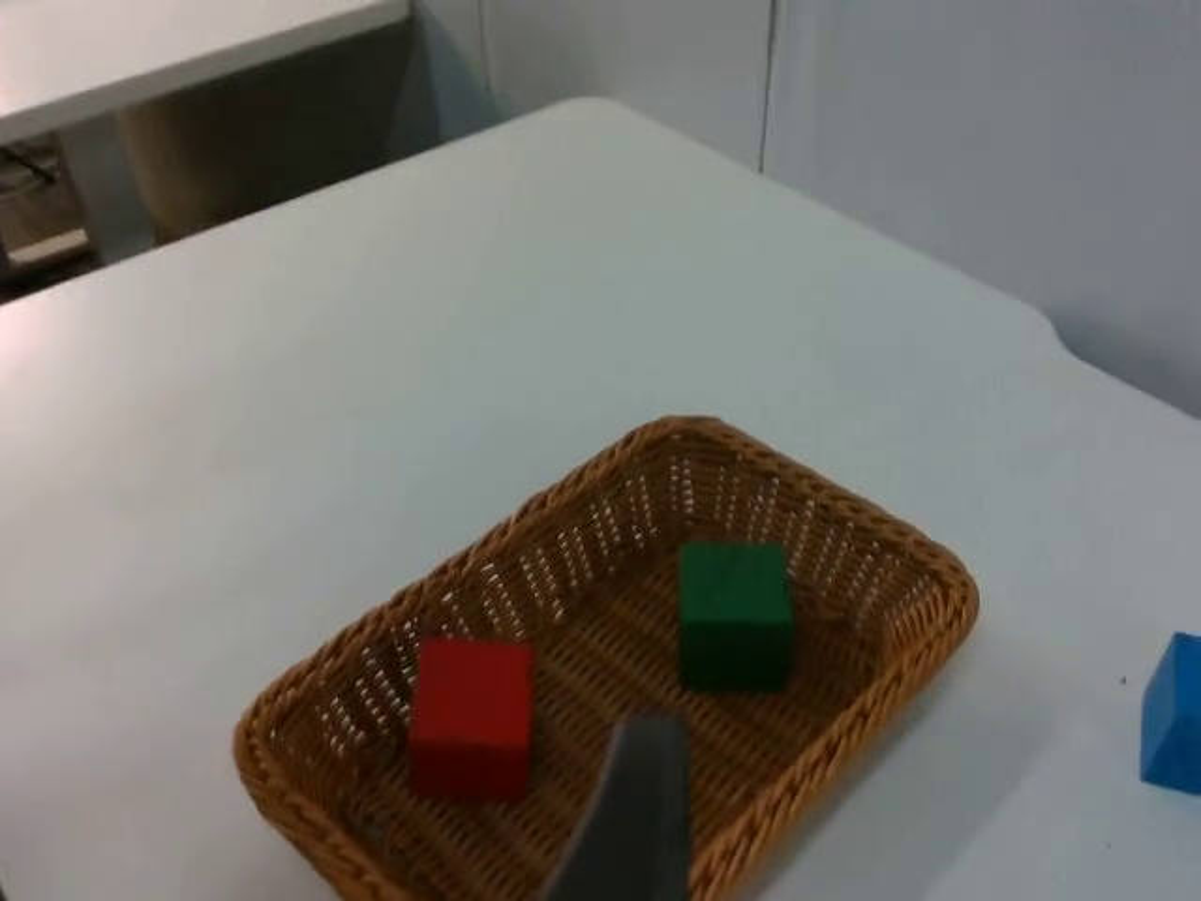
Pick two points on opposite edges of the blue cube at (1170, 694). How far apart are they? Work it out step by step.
Physical span ≈ 6.3 cm
Endpoints: (1170, 642), (1170, 787)
Apparent span = 787 − 642 = 145 px
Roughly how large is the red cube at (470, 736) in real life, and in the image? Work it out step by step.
Physical span ≈ 6.6 cm
Endpoints: (466, 798), (477, 642)
Apparent span = √((477 − 466)² + (798 − 642)²) = 156 px
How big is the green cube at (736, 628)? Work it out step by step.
Physical span ≈ 6.7 cm
Endpoints: (736, 545), (736, 689)
Apparent span = 689 − 545 = 144 px
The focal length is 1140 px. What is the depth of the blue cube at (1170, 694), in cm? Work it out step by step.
Depth = focal length × physical span / apparent span = 1140 × 6.3 / 145 = 49.5 cm
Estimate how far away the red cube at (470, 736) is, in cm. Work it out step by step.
Depth = focal length × physical span / apparent span = 1140 × 6.6 / 156 = 48.2 cm
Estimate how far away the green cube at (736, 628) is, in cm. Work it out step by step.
Depth = focal length × physical span / apparent span = 1140 × 6.7 / 144 = 53.0 cm
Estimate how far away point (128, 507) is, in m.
0.650
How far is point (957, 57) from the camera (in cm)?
74.5
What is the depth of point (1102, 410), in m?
0.704
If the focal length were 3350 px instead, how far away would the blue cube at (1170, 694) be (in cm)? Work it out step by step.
Depth = focal length × physical span / apparent span = 3350 × 6.3 / 145 = 145.6 cm
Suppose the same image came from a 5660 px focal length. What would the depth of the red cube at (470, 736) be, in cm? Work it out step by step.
Depth = focal length × physical span / apparent span = 5660 × 6.6 / 156 = 239.5 cm
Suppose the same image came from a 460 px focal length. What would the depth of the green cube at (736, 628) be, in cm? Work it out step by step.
Depth = focal length × physical span / apparent span = 460 × 6.7 / 144 = 21.4 cm
